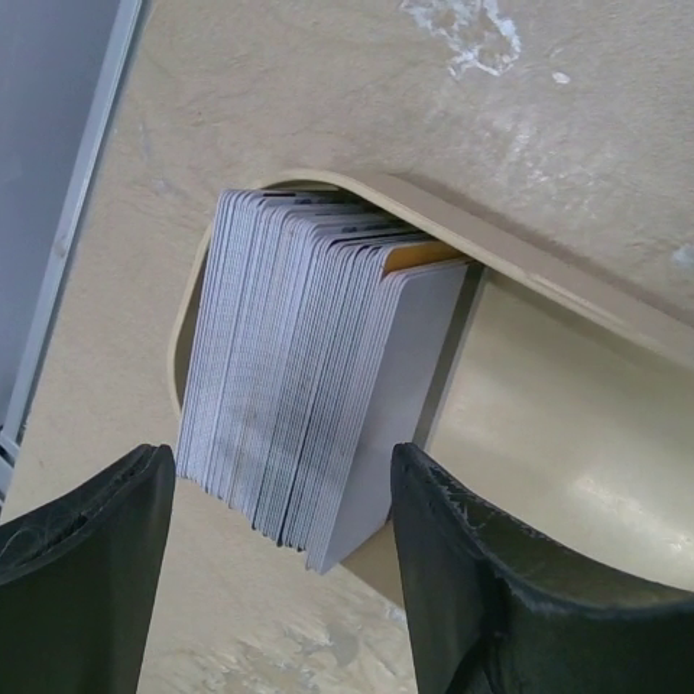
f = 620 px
**Left or right of the claw is the tan tray @ (x=638, y=440)?
A: left
B: right**
B: right

**The tan tray @ (x=638, y=440) — how far ahead of the fingertips along the approach axis in inches?**
0.7 inches

